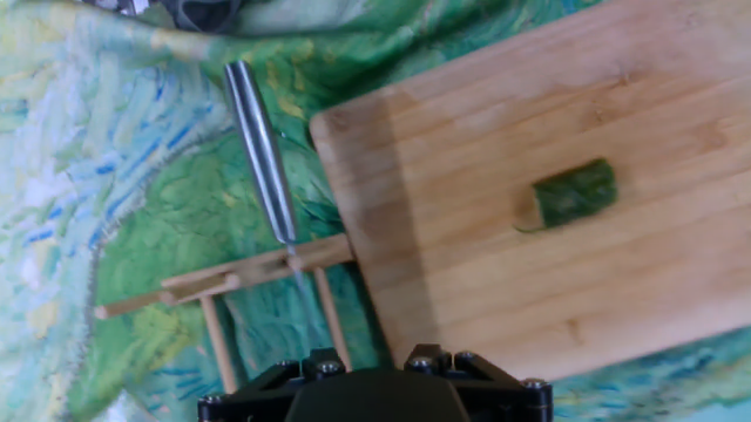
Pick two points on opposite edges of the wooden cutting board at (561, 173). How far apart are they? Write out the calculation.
Actual size ~ 23.6 cm
Opposite edges: (521, 35), (615, 360)
Apparent size = sqrt((615 - 521)**2 + (360 - 35)**2) = 338 px
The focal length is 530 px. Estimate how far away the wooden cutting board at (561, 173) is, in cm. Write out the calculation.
Depth = focal length * actual size / apparent size = 530 * 23.6 / 338 = 37.0 cm
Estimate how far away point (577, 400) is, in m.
0.39
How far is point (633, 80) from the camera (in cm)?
35.9
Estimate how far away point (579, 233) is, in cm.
37.1
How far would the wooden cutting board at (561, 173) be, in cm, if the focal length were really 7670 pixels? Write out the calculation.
Depth = focal length * actual size / apparent size = 7670 * 23.6 / 338 = 535.5 cm
